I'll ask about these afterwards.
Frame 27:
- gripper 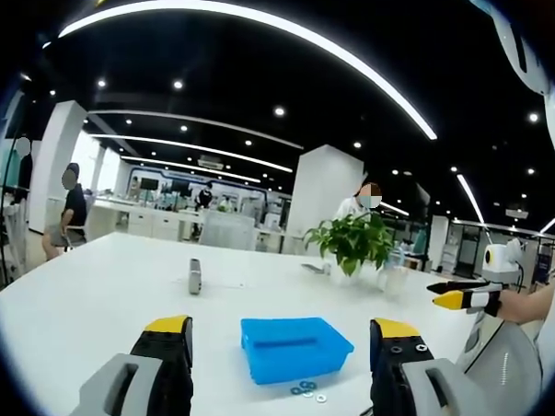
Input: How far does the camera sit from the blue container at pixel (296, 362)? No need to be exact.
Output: Estimated at 0.2 meters.
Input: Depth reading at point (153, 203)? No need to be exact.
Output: Depth: 4.6 meters.
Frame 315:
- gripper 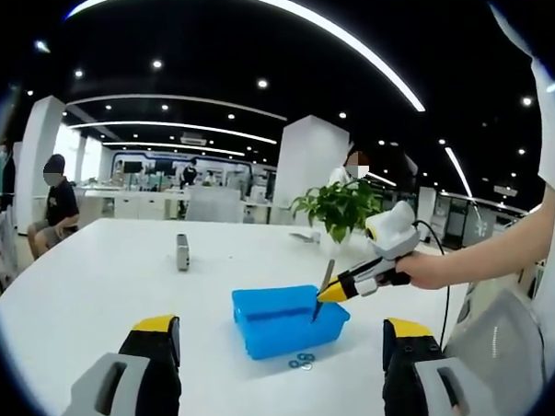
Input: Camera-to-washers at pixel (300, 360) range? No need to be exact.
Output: Around 0.2 meters.
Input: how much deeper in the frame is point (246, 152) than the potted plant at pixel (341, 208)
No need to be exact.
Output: It's 4.4 meters deeper.
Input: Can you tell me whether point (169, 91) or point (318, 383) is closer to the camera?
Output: It's point (318, 383).
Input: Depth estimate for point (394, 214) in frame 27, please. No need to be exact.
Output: 4.2 meters or so.
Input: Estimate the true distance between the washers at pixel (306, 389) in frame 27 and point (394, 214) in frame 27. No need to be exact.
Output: It comes to 5.0 meters.
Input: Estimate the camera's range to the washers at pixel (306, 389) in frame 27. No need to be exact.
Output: Depth: 0.2 meters.
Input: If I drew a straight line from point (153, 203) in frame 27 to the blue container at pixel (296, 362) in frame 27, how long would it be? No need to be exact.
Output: Approximately 5.6 meters.
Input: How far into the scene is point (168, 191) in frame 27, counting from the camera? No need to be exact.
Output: That's 4.8 meters.
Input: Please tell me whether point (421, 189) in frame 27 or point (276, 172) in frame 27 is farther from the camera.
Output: Point (276, 172) in frame 27 lies farther out.
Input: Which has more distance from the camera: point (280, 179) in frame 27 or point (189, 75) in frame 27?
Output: Farther: point (280, 179) in frame 27
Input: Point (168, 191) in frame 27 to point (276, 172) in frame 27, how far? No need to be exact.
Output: About 3.1 meters.
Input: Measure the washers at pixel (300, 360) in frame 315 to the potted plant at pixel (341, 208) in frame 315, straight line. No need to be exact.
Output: About 0.6 meters, straight-line.
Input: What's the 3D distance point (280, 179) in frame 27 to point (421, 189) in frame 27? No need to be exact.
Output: They're about 4.0 meters apart.
